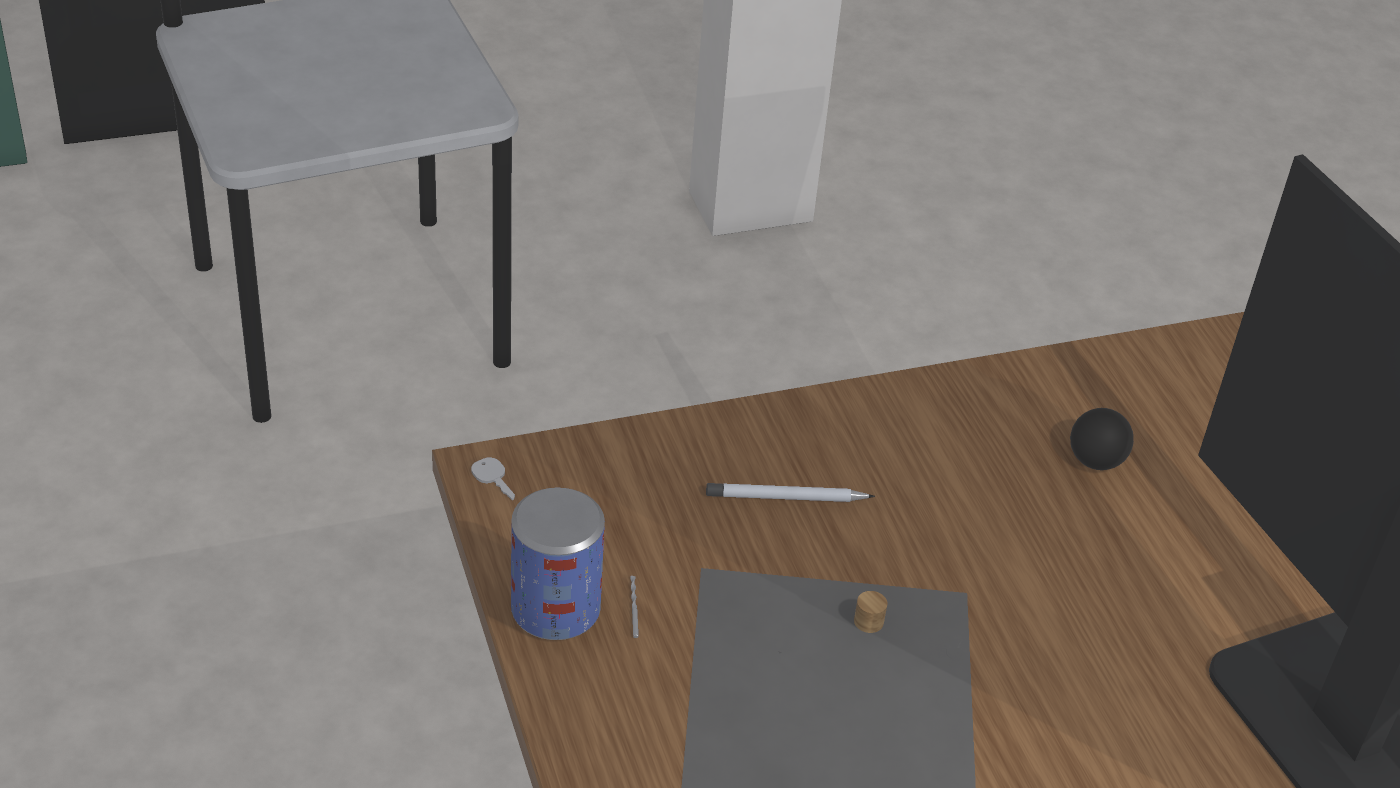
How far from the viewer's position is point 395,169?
350.8 cm

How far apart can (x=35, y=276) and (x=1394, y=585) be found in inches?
93.32

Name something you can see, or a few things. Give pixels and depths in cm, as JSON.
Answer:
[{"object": "ball", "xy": [1101, 439], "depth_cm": 180.3}]

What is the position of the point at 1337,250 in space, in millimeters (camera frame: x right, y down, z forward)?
(479, -108, 1513)

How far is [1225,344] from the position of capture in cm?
198.7

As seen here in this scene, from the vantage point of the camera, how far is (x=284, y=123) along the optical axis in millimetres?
2801

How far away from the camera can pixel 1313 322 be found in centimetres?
155.9

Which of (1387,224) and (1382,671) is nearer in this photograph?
(1382,671)

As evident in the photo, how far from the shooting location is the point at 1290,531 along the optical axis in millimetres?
1649

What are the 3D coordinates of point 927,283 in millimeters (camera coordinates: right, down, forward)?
(381, -185, 3370)

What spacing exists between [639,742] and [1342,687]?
55.6cm

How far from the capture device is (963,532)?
5.810ft

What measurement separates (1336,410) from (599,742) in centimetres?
62.8

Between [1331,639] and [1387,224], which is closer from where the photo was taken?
[1331,639]

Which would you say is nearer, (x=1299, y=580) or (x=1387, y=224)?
(x=1299, y=580)

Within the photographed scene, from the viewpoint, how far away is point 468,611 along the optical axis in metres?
2.77

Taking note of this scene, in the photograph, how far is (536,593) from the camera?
1610mm

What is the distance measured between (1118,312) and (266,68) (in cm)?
143.3
